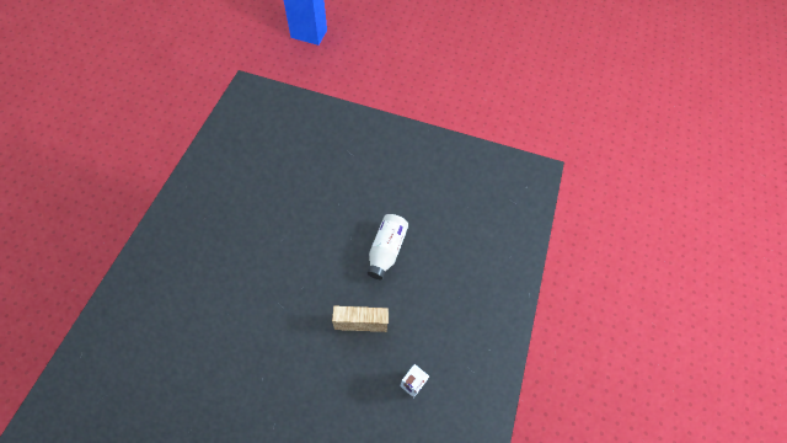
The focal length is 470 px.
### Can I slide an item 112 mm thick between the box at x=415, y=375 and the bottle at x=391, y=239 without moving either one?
yes

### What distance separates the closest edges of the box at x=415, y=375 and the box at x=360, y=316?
78 mm

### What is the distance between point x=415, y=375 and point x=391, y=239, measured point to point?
244 mm

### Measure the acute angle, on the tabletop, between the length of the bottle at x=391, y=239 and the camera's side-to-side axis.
71°

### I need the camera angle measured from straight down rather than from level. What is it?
27°

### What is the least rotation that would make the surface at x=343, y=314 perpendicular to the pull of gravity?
1°

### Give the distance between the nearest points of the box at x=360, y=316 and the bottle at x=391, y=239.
64 mm

